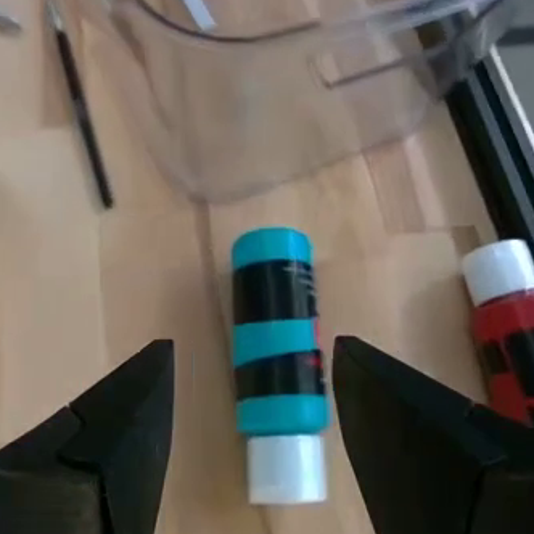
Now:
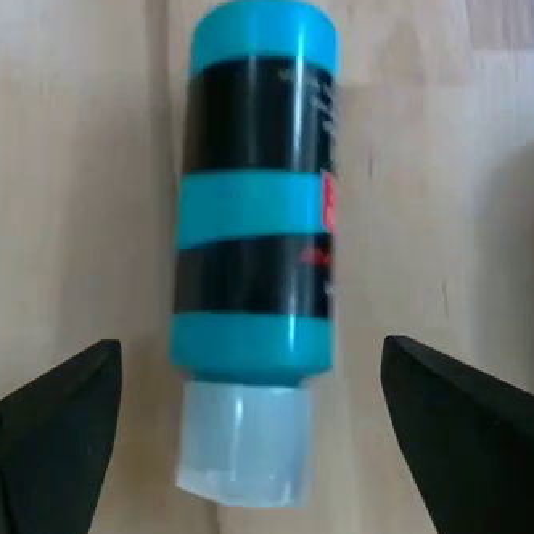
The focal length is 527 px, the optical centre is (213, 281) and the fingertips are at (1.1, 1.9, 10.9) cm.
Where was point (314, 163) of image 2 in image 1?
[307, 313]
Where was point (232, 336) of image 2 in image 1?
[273, 408]
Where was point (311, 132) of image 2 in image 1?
[303, 297]
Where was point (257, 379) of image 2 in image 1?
[289, 431]
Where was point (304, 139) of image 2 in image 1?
[300, 301]
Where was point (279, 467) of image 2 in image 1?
[307, 479]
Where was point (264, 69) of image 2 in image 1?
[275, 267]
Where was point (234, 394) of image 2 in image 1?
[277, 441]
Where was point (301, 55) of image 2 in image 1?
[294, 258]
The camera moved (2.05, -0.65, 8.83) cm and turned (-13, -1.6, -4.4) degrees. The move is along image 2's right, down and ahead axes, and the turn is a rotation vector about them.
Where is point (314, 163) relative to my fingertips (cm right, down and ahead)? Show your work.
Same point in image 1: (307, 313)
Lens distortion: small
Without the rotation = (307, 313) rotated by (13, 1.6, 4.4) degrees = (325, 200)
Disparity in y = 200 − 163 = 37 px
Pixels from centre = 200 − 281 = -81 px
Depth = (focal length × move down − pixels from centre × move ahead) / disparity = (527 × (-0.65) − (-81) × 8.83) / 37 = (-342.55 − (-715.23)) / 37 = 372.68 / 37 = 10.1 cm
Right of the camera = (x − centre x) × depth / focal length = (314 − 213) × 10.1 / 527 = 1.9 cm
Down from the camera = (y − centre y) × depth / focal length = (163 − 281) × 10.1 / 527 = -2.3 cm
Offset = (right, down, depth) − fingertips = (1.9, -2.3, 10.1) − (1.1, 1.9, 10.9) = (0.8, -4.2, -0.8) cm
Between the fingers? no
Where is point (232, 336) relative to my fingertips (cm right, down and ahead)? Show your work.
Same point in image 1: (273, 408)
Lens distortion: small
Without the rotation = (273, 408) rotated by (13, 1.6, 4.4) degrees = (281, 291)
Disparity in x = 281 − 232 = 49 px
Pixels from centre = 281 − 213 = 68 px
Depth = (focal length × move right − pixels from centre × move ahead) / disparity = (527 × 2.05 − 68 × 8.83) / 49 = (1080.35 − 600.44) / 49 = 479.91 / 49 = 9.8 cm
Right of the camera = (x − centre x) × depth / focal length = (232 − 213) × 9.8 / 527 = 0.4 cm
Down from the camera = (y − centre y) × depth / focal length = (336 − 281) × 9.8 / 527 = 1.0 cm
Offset = (right, down, depth) − fingertips = (0.4, 1.0, 9.8) − (1.1, 1.9, 10.9) = (-0.7, -0.9, -1.1) cm
Between the fingers? maybe
